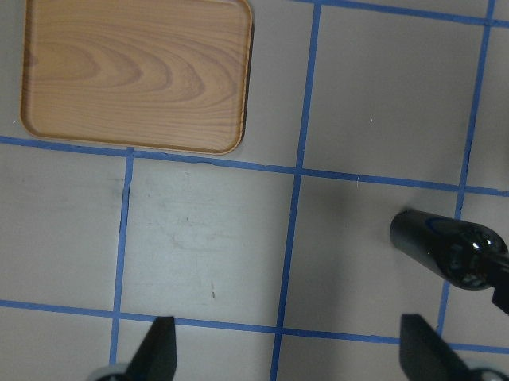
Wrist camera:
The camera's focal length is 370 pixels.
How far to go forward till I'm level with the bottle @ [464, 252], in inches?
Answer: 8.3 inches.
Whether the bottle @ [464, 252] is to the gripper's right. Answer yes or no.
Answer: Yes.
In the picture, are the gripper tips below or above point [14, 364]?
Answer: Above.
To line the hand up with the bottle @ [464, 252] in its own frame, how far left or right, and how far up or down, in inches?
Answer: 7.8 inches to the right, 1.0 inches down.
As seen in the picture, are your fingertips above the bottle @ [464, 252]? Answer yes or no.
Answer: No.
